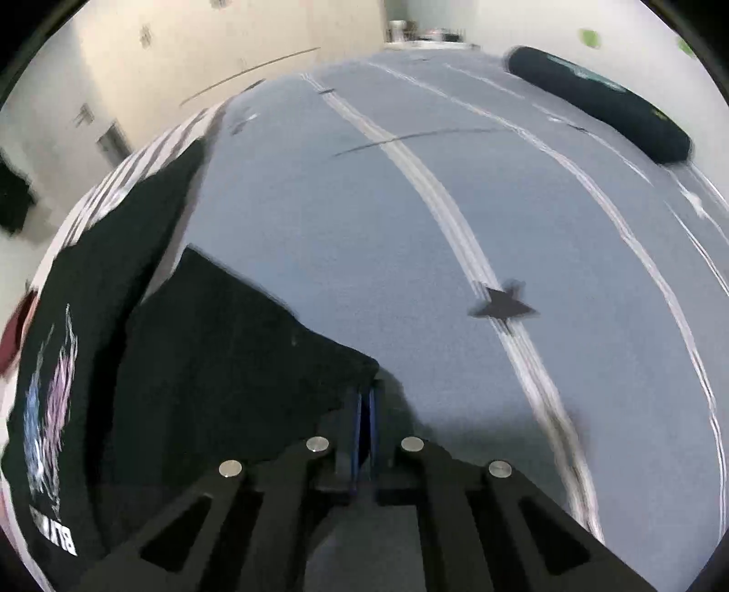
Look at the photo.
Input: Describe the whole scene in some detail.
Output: A grey cloth with curved white stripes and a dark star covers a broad surface, seen from close above. A black piece of fabric with a colourful print lies on the left, and a dark gripper at the bottom of the view is at its edge. A long, dark, rounded item rests at the upper right, and the background is blurry.
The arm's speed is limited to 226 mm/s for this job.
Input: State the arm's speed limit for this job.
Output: The arm's speed limit is 226 mm/s.
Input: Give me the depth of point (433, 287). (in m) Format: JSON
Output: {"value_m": 0.168}
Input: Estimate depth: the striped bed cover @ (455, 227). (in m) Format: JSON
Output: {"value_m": 0.190}
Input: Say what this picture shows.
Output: A dark gripper is at the edge of a black piece of fabric lying on a grey, white-striped cloth.
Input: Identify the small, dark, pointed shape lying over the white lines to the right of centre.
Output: A dark star shape
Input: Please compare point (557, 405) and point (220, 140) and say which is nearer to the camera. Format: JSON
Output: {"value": "point (557, 405)"}
